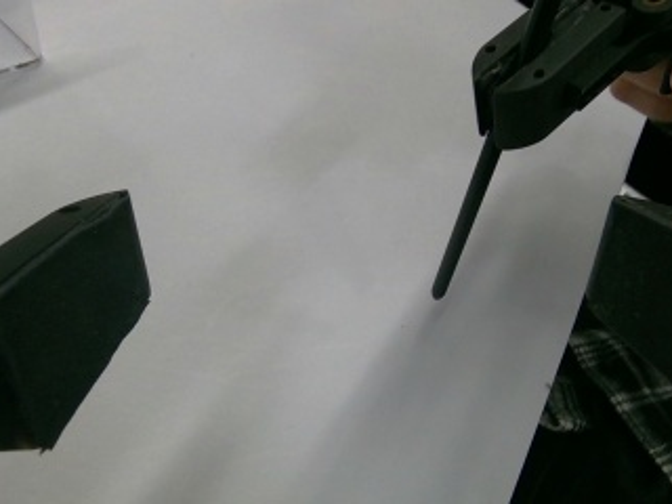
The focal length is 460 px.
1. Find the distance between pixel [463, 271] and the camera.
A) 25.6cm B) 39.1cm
A
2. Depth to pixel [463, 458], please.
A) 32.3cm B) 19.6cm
B
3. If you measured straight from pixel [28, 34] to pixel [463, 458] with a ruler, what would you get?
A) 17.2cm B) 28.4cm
B
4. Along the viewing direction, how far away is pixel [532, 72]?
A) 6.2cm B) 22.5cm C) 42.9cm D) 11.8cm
D
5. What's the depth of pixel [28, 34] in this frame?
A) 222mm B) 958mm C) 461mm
A
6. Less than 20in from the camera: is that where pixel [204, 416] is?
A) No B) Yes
B
